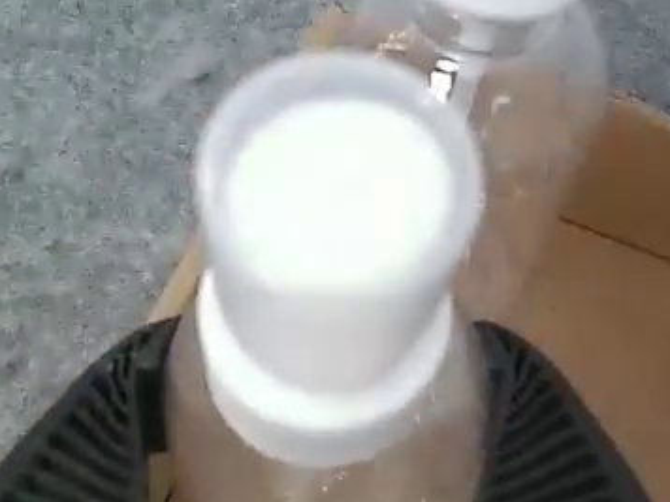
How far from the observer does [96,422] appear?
0.11 metres

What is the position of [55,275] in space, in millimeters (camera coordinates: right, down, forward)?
(-75, 6, 232)

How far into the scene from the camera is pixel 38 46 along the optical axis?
26.3 cm

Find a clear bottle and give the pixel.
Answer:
[309, 501]

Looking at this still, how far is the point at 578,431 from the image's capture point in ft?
0.35

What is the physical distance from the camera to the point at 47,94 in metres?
0.26

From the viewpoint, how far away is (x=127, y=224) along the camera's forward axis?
0.24m

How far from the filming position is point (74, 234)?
0.24m

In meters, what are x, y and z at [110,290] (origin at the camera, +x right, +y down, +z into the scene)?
(-0.060, 0.010, 0.230)

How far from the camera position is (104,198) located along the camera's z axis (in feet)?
0.79

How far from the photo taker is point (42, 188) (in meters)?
0.24
